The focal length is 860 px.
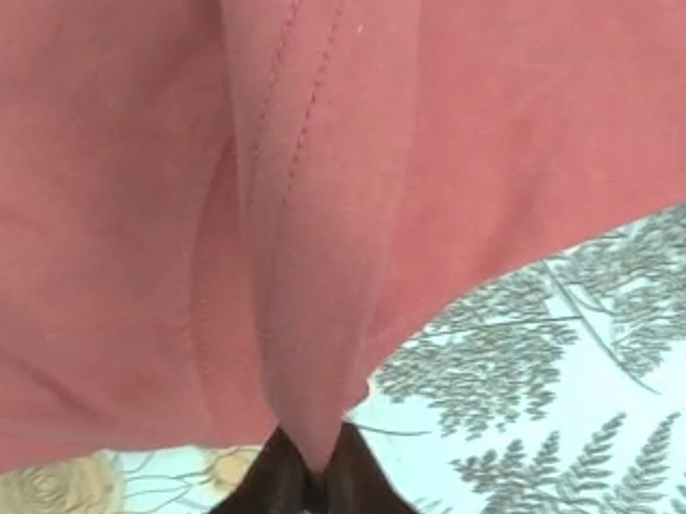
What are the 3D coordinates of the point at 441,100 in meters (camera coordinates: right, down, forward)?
(0.021, -0.033, 0.188)

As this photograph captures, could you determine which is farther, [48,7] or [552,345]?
[552,345]

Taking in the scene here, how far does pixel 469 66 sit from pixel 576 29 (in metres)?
0.03

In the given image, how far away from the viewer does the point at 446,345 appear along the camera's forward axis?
24.2 cm

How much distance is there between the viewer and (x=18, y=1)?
0.645 ft

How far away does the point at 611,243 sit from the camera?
23.9cm

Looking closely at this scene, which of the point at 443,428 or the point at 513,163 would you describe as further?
the point at 443,428

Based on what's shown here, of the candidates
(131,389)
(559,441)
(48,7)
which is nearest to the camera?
(48,7)

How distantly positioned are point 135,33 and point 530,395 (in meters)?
0.15

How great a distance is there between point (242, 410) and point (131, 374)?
0.03m

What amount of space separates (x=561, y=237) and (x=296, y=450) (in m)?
0.11

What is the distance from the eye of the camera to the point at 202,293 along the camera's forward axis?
0.739 feet

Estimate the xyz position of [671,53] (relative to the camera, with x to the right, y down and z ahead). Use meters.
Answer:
(0.076, -0.047, 0.202)

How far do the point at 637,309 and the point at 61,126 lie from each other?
164 millimetres

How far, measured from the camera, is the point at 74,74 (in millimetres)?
204

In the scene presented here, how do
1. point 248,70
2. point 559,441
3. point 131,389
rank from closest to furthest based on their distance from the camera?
point 248,70
point 131,389
point 559,441

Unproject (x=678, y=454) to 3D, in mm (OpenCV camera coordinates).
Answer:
(106, 63, 266)

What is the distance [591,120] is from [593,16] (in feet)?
0.07

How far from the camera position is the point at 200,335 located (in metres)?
0.23

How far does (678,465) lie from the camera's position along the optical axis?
0.27 metres

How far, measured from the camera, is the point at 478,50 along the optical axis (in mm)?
189

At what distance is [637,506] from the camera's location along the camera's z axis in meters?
0.27

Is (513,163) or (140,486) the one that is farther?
(140,486)
